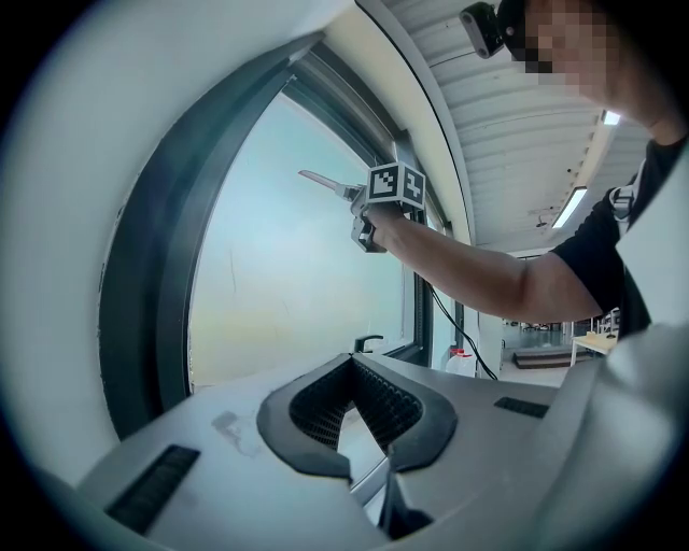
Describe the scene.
A person in a dark short-sleeved top reaches toward a dark-framed window, with a hand-held device and a marker cube at their hand. A grey gripper with black textured fingers fills the bottom of the view. Behind them is a room with a white ceiling and strip lights.
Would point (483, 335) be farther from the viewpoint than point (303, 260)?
Yes
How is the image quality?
Fisheye view, slightly soft, dark corners
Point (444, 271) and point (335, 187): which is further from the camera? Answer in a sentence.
Of the pair point (444, 271) and point (335, 187), the one farther out is point (335, 187).
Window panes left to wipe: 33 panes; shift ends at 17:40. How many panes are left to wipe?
33 panes
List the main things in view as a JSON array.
["window", "black window handle", "person", "cube with black and white markers", "gripper", "black cable", "ceiling lights", "table"]
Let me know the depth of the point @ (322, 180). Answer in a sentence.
Relative to the camera, the point @ (322, 180) sits at a depth of 37.0 centimeters.
